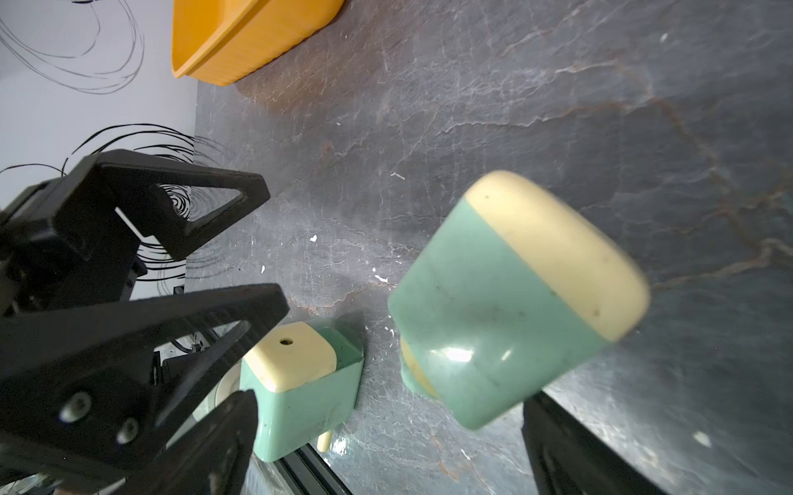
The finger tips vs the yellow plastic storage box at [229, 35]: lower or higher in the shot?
In the shot, the finger tips appear lower than the yellow plastic storage box at [229, 35].
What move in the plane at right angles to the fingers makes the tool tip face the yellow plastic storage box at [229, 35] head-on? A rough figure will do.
That's 6 inches to the left and 6 inches up.
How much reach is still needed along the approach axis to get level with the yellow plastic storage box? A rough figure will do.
10 inches ahead.
